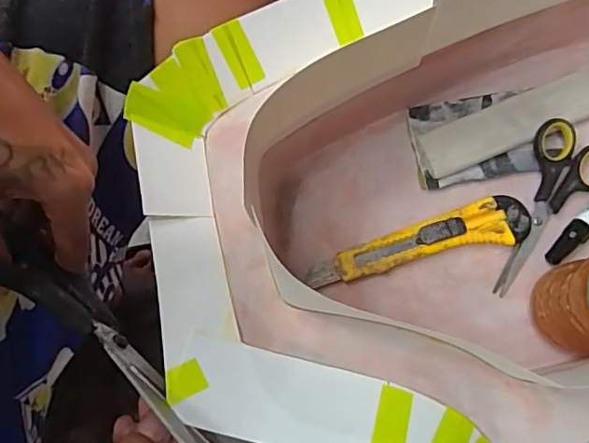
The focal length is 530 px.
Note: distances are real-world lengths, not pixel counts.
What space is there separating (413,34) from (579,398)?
22.7cm

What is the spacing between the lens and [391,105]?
15.70 inches

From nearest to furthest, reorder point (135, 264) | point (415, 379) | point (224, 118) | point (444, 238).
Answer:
1. point (415, 379)
2. point (224, 118)
3. point (444, 238)
4. point (135, 264)

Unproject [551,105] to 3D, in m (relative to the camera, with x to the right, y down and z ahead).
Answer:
(0.195, -0.088, 0.396)

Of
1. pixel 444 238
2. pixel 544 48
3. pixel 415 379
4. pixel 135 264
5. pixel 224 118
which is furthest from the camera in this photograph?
pixel 135 264

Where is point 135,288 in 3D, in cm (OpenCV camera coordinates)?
(-18.7, 8.0, 63.5)

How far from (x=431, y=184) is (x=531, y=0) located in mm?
137

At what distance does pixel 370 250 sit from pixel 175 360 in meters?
0.161

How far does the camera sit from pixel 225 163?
33.3 centimetres

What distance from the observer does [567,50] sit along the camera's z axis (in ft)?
1.383

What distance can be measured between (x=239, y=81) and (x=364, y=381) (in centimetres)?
19.6

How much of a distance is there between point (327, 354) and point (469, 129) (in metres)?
0.210

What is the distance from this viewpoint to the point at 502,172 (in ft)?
1.313

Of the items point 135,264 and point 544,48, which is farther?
point 135,264

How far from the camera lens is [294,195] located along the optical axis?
406 mm

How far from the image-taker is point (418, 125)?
1.353ft

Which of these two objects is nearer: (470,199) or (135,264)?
(470,199)

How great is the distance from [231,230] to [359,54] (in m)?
0.126

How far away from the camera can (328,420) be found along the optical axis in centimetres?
28.1

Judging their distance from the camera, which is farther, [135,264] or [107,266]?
[135,264]

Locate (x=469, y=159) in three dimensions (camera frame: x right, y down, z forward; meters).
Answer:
(0.132, -0.047, 0.394)

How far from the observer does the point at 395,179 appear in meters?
0.405

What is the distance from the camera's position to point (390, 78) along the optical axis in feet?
1.163
